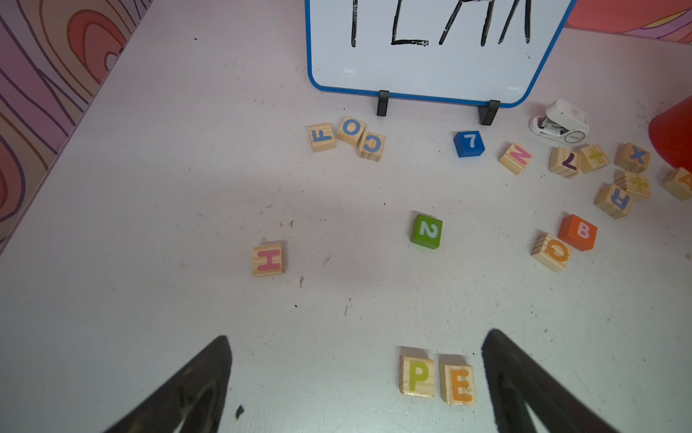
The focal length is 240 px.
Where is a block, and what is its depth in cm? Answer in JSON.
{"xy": [577, 232], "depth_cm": 28.4}
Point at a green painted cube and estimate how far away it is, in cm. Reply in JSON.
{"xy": [426, 235], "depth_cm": 27.4}
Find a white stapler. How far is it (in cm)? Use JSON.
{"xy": [563, 125], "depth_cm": 32.5}
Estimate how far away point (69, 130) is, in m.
0.364
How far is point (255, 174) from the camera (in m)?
0.307
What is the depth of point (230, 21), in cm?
39.9
